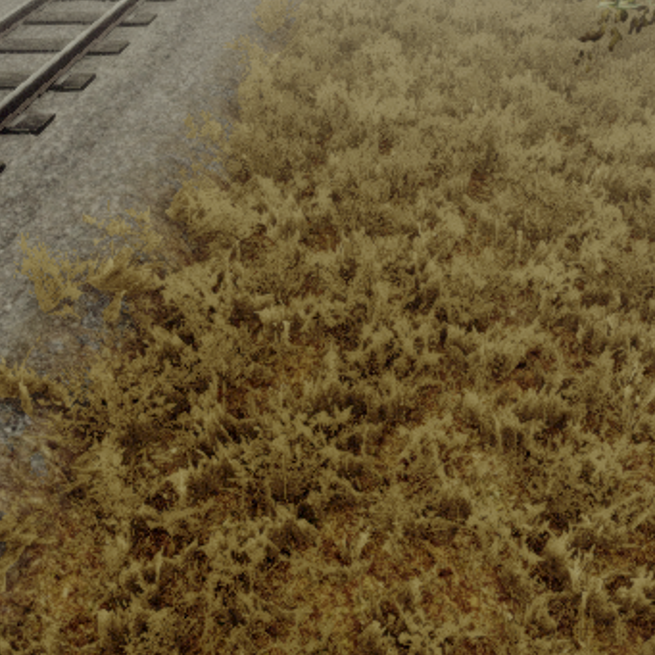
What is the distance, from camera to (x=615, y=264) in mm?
5132

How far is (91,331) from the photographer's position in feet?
15.7

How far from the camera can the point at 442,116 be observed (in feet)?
22.1

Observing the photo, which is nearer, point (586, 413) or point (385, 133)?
point (586, 413)

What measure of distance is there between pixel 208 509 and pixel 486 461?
1848 millimetres

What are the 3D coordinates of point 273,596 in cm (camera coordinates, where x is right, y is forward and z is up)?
(-33, 372, -160)

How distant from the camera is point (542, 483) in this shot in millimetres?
3819

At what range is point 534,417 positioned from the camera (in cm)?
443

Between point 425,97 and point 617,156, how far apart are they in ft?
7.39

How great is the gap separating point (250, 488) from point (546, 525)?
1.87 meters

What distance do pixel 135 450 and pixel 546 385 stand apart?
9.55 feet

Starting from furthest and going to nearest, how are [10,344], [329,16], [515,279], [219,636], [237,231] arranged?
[329,16]
[237,231]
[515,279]
[10,344]
[219,636]

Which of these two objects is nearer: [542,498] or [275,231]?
[542,498]

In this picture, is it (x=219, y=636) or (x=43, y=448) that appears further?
(x=43, y=448)

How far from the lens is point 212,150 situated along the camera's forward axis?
675 cm

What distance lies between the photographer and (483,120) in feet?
20.4

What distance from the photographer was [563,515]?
3.98 metres

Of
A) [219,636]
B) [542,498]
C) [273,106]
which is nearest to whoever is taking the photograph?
[219,636]

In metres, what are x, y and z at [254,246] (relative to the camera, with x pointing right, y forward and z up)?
(-0.73, 6.03, 0.81)

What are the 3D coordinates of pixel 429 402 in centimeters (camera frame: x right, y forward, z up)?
(76, 466, -55)

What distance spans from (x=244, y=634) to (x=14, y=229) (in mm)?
4106

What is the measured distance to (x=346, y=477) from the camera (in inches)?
165

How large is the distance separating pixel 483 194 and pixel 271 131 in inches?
99.9
